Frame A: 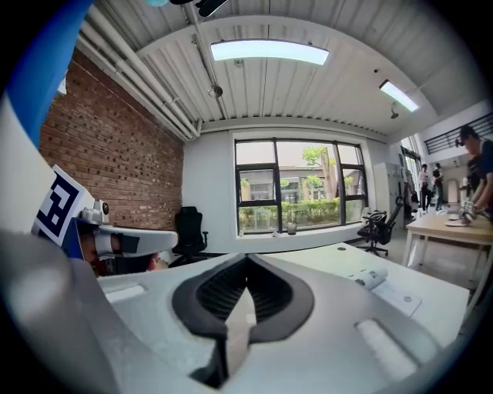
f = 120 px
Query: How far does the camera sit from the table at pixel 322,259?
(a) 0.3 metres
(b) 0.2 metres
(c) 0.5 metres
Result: c
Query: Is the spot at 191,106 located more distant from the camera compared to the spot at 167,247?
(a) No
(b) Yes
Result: b
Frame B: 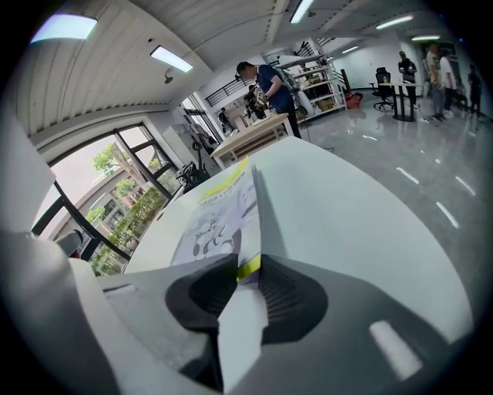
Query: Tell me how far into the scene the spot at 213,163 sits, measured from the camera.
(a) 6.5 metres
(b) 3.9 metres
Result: b
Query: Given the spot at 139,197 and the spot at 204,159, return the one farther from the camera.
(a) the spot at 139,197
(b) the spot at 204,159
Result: b
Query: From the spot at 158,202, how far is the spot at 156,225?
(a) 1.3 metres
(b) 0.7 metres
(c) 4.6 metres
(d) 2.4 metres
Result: d
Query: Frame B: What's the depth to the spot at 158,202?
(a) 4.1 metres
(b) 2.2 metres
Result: b
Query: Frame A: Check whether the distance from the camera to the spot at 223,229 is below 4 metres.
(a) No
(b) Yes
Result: b
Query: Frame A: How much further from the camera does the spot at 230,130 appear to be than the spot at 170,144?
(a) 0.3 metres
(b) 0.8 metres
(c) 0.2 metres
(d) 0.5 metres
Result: d
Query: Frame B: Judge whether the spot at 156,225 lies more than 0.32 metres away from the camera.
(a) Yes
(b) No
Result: a
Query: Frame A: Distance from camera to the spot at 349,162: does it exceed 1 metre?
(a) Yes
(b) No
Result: a
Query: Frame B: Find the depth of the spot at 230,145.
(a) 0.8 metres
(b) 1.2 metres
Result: b
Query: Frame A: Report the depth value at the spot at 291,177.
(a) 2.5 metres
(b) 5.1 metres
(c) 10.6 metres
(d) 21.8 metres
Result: a
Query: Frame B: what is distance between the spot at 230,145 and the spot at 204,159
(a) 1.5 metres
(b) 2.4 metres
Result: b
